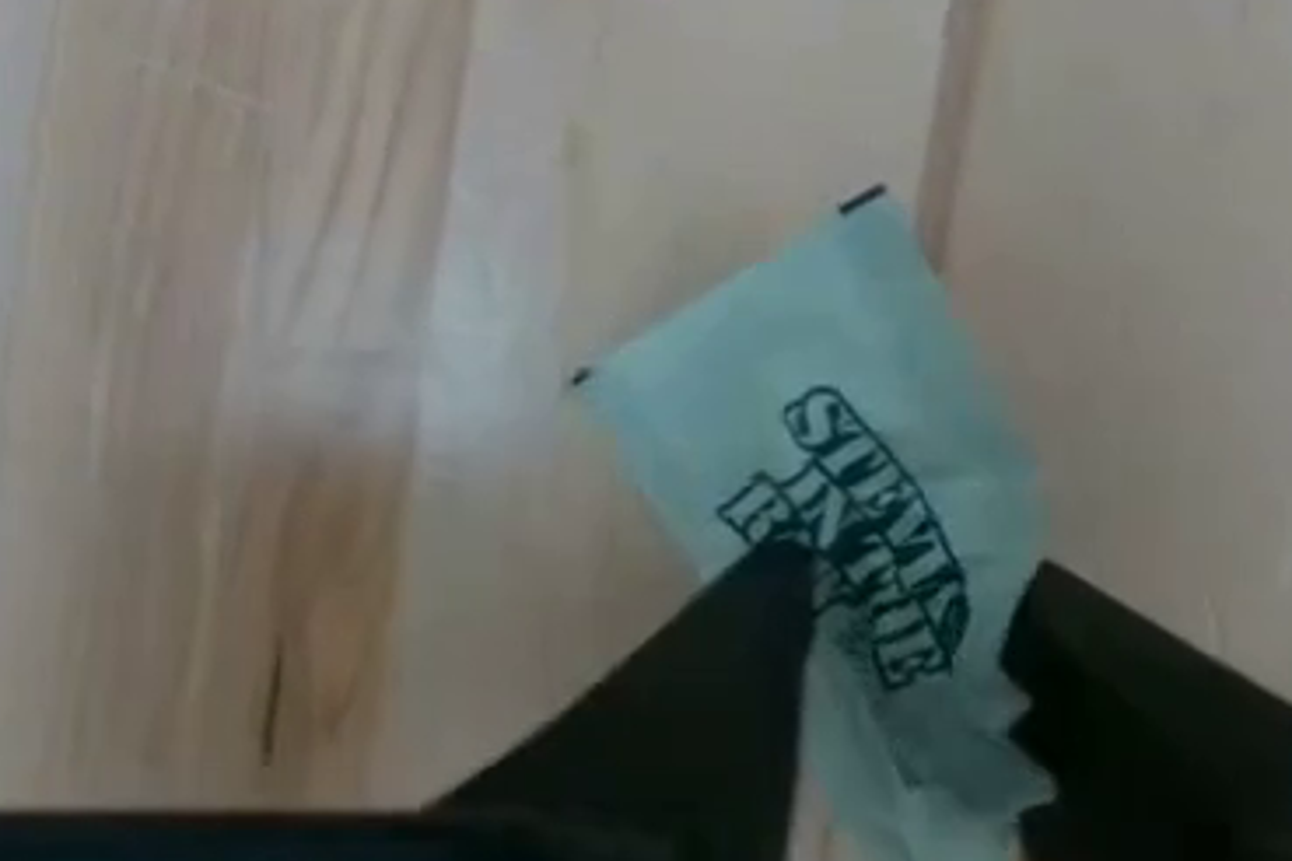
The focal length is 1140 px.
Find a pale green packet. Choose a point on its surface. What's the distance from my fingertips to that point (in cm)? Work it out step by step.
Where the fingertips would meet: pixel (897, 596), depth ≈ 11.0 cm
Pale green packet: pixel (796, 407), depth ≈ 9.4 cm
Ahead = object depth − fingertip depth = 9.4 − 11.0 = -1.6 cm
Right of the fingertips ≈ -1.0 cm
Down from the fingertips ≈ -1.8 cm
Total distance = √(ahead² + right² + down²) = √((-1.6)² + (-1.0)² + (-1.8)²) = 2.6 cm
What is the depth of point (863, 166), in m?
0.103
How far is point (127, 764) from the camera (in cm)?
10.3
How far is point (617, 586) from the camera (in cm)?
10.2
